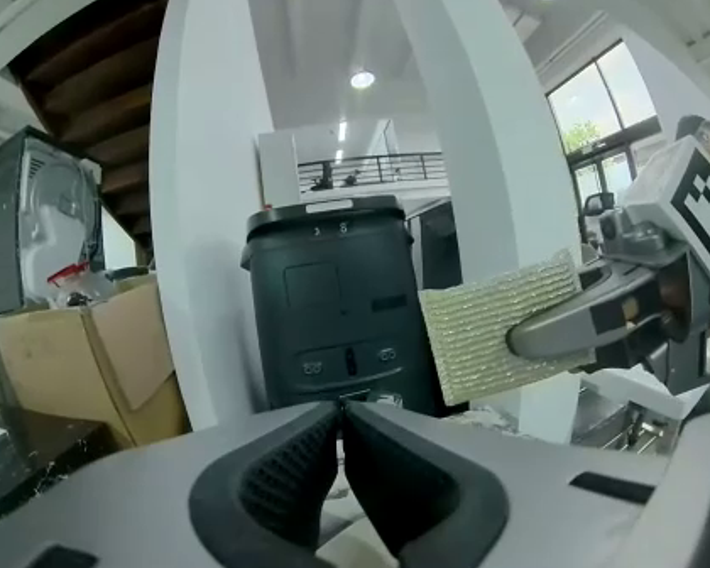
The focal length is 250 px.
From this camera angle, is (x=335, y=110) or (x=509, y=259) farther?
(x=335, y=110)

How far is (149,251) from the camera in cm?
230.2

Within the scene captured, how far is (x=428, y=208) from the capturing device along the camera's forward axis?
1098 millimetres

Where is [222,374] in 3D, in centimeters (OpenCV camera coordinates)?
(-44.2, 30.7, 77.1)

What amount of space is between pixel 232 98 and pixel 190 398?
1612 mm

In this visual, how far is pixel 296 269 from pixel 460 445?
2.379ft

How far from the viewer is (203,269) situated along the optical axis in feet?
2.487

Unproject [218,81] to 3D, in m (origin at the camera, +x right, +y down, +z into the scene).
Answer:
(-0.689, -1.043, 1.000)

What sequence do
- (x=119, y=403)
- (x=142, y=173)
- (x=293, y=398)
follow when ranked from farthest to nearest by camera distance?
(x=142, y=173) → (x=293, y=398) → (x=119, y=403)

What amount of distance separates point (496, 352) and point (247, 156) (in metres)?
1.843

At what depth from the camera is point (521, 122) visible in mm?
486

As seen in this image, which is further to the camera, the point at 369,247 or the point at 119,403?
the point at 369,247

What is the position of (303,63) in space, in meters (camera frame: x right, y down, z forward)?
(-0.806, -3.639, 3.357)

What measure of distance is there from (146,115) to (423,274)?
216.0 centimetres

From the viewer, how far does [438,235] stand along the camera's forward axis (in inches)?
41.17

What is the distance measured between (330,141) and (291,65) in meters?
1.776

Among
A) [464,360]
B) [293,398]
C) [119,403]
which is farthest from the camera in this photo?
[293,398]

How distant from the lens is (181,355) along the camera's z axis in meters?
0.642

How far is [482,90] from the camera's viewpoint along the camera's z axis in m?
0.473

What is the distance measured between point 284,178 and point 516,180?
1711 millimetres

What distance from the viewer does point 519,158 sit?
0.489 m

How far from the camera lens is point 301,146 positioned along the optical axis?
4872mm

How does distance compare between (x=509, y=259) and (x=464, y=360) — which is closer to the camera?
(x=464, y=360)
